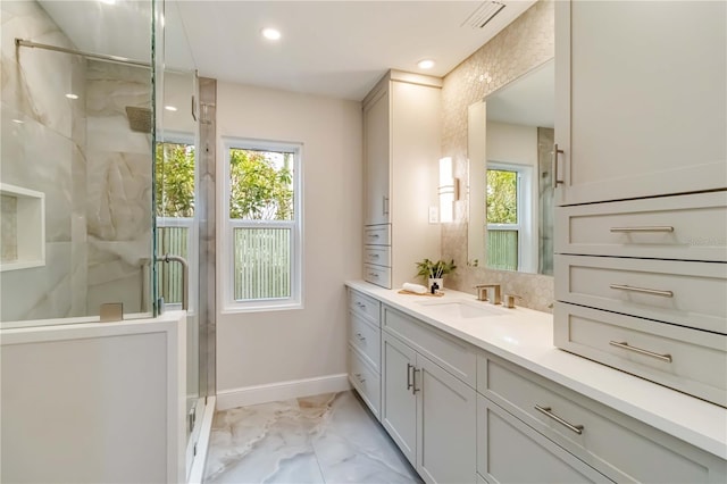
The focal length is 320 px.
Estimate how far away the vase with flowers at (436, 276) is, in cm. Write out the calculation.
Edges: (416, 267), (456, 267)
Actual size ~ 29.5 cm
Size in the image = 456 - 416 = 40 px
Distance = focal length * actual size / size in the image = 320 * 29.5 / 40 = 236.0 cm
